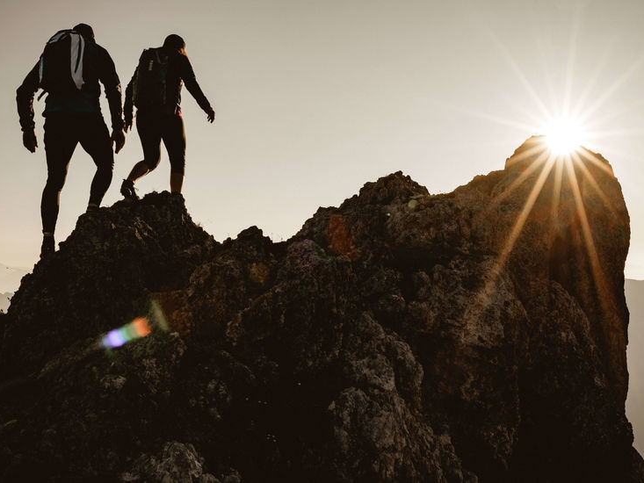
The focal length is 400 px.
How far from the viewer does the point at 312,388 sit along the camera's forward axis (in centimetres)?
635

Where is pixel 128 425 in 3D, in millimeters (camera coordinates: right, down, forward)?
(-2394, 2287, 5045)

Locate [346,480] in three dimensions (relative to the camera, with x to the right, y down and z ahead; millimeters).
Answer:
(338, 3252, 5432)

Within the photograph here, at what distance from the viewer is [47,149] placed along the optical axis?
23.1 feet

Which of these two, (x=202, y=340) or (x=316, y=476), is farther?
(x=202, y=340)

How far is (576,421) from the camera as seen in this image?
878 cm

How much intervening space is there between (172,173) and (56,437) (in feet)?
18.5

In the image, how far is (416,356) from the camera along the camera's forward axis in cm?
783

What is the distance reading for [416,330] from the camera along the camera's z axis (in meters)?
8.05

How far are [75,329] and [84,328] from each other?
126 mm

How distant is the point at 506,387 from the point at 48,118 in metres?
9.82

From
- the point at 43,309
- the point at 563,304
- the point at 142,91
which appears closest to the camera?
the point at 43,309

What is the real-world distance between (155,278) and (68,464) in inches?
129

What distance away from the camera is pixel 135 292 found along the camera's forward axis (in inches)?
273

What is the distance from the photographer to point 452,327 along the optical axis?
8.08m

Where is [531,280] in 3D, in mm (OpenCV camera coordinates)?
(5270, 989, 9949)

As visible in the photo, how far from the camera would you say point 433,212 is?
9.89m

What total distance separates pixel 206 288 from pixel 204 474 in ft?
10.4

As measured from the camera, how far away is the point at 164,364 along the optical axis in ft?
19.2

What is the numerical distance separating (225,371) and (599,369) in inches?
368

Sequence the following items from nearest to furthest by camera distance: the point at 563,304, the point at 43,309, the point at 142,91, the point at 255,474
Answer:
the point at 255,474 → the point at 43,309 → the point at 142,91 → the point at 563,304

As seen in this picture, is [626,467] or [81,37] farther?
[626,467]

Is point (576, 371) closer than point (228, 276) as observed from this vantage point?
No
